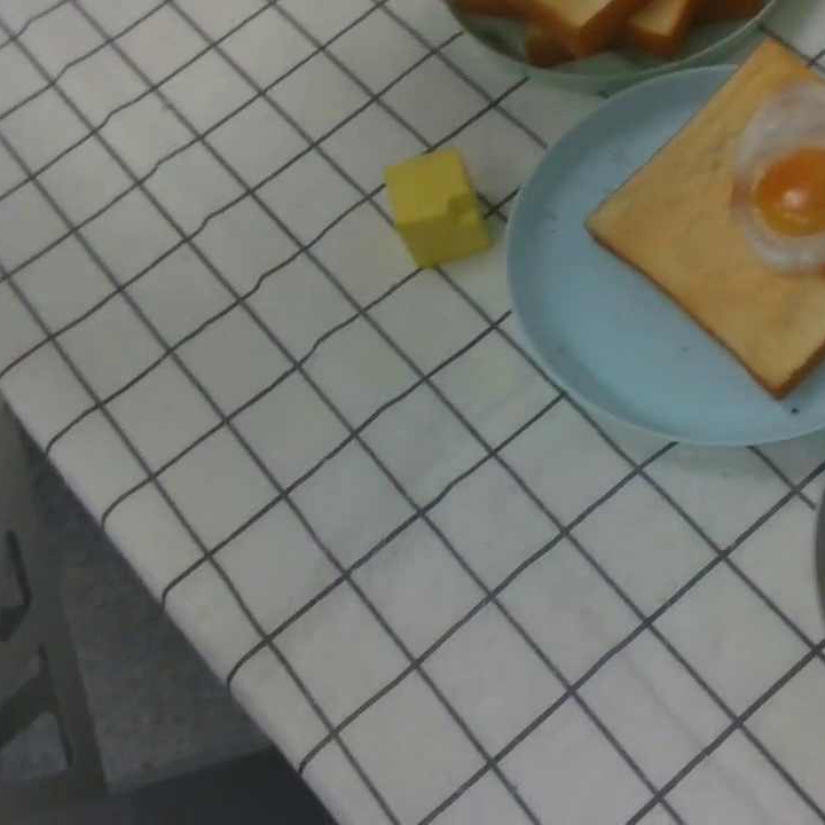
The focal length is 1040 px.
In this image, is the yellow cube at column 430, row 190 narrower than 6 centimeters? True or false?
True.

